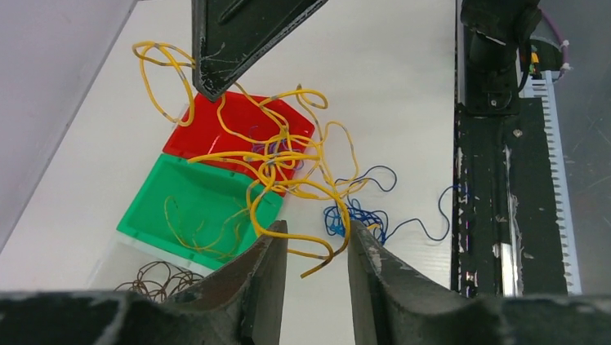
The estimated depth of pixel (171, 151) from the camera is 50.2 centimeters.
Relative to the camera, pixel (441, 225) is deeper than pixel (287, 19) by 26.7 centimeters.
Behind pixel (558, 79), at a greater camera distance, sits pixel (66, 135), by 19.9 centimeters.
Comparing how far pixel (471, 239) and pixel (130, 165) are from the camera, the nearer is pixel (471, 239).
The vector from pixel (441, 225) to pixel (130, 165) has a length of 51.0 centimeters.
The distance of pixel (558, 79) from pixel (171, 151) is about 56.1 centimeters.
